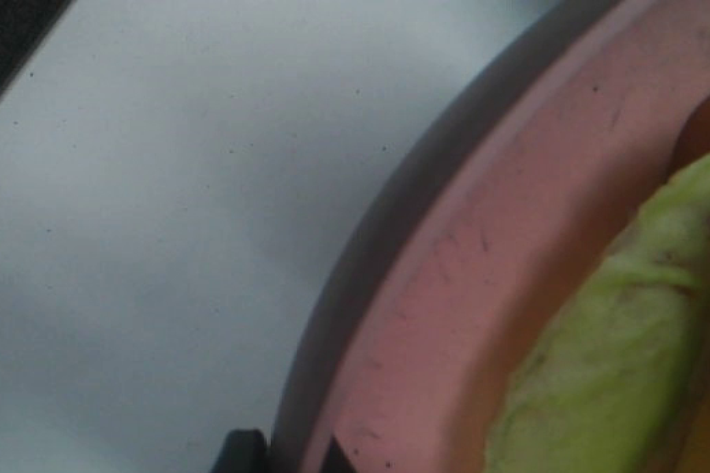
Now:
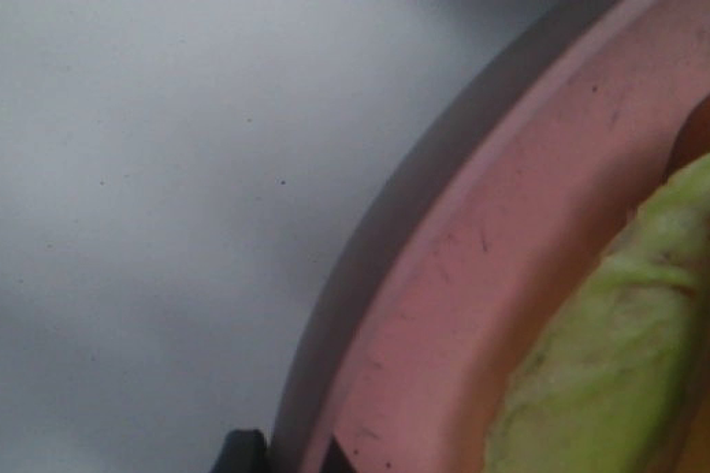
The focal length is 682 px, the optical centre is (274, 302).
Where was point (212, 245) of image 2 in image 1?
[315, 198]
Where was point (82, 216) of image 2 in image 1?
[208, 173]
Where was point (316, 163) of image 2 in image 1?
[407, 122]
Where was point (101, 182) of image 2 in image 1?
[225, 142]
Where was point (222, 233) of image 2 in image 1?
[324, 187]
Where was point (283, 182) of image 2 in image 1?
[378, 140]
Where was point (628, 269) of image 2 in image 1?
moved
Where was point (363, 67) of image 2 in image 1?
[451, 33]
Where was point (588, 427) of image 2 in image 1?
moved
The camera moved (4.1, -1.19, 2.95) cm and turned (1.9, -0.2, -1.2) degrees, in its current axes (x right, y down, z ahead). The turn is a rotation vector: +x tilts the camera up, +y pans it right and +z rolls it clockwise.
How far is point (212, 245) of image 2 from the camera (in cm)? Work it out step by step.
Match in image 1: (315, 198)
Lens distortion: small
Without the rotation = (315, 198) rotated by (-1.9, 0.2, 1.2) degrees = (319, 222)
Disparity in x = 319 − 212 = 107 px
Pixels from centre = 319 − 274 = 45 px
Depth = (focal length × move right − pixels from centre × move ahead) ÷ disparity = (682 × 4.1 − 45 × 2.95) ÷ 107 = (2796.2 − 132.75) ÷ 107 = 2663.45 ÷ 107 = 24.9 cm
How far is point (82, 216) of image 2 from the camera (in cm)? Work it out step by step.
Match in image 1: (208, 173)
Lens distortion: small
Without the rotation = (208, 173) rotated by (-1.9, 0.2, 1.2) degrees = (213, 195)
Disparity in x = 213 − 82 = 131 px
Pixels from centre = 213 − 274 = -61 px
Depth = (focal length × move right − pixels from centre × move ahead) ÷ disparity = (682 × 4.1 − (-61) × 2.95) ÷ 131 = (2796.2 − (-179.95)) ÷ 131 = 2976.15 ÷ 131 = 22.7 cm
